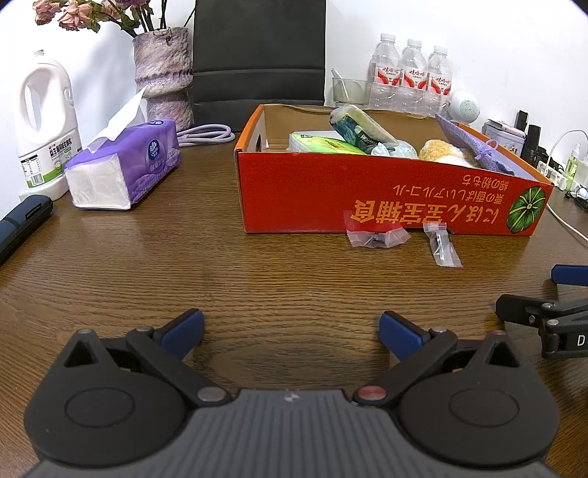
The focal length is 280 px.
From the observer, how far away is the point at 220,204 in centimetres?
26.8

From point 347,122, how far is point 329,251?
12.4 centimetres

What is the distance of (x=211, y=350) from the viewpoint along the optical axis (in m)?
0.142

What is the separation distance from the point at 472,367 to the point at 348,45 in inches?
25.37

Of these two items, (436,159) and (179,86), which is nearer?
(436,159)

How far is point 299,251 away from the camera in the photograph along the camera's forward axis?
21.1 centimetres

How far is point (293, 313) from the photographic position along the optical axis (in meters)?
0.165

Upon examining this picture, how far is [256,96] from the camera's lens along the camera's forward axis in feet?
1.527

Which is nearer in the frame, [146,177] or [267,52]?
[146,177]

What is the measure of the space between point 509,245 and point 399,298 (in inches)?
6.53

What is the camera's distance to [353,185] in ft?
0.648

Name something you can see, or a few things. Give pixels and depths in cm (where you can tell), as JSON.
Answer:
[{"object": "green packet", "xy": [320, 144], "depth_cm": 22.2}, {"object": "red cardboard box", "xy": [368, 195], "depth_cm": 20.3}, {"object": "white jug", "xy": [46, 125]}, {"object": "vase", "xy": [164, 74], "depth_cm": 42.7}, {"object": "purple tissue pack", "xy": [125, 166], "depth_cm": 23.6}]

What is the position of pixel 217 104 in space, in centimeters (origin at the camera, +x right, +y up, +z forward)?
(-14.7, 27.5, 46.7)

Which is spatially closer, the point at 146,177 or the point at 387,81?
the point at 146,177

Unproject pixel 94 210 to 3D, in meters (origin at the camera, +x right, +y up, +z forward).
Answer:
(-0.241, 0.044, 0.267)

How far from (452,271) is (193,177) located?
30.5 centimetres

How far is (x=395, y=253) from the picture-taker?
0.211 m

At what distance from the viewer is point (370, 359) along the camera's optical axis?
5.47 inches
